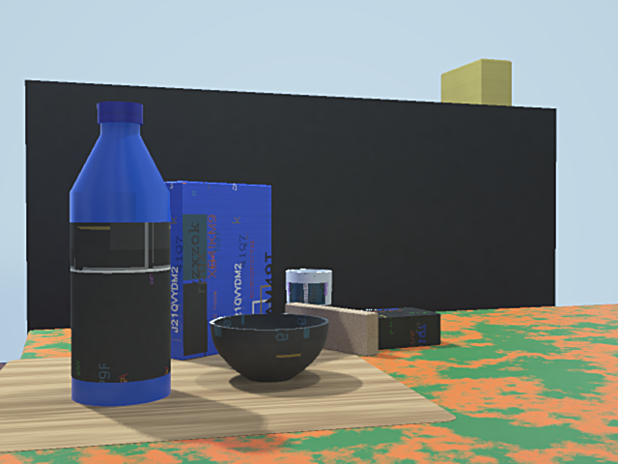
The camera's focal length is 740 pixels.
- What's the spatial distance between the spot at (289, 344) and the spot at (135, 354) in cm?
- approx. 10.6 cm
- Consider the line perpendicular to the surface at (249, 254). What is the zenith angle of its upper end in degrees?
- approx. 90 degrees
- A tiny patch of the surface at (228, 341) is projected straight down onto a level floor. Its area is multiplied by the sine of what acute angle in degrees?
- approx. 12 degrees
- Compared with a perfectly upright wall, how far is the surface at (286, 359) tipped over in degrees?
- approx. 32 degrees
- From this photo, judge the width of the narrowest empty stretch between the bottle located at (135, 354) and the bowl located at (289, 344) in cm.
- approx. 3.4 cm
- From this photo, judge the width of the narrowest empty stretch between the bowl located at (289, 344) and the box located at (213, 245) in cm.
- approx. 5.4 cm
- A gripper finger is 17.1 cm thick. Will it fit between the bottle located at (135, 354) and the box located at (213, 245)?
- nope
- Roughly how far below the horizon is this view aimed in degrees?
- approx. 1 degree
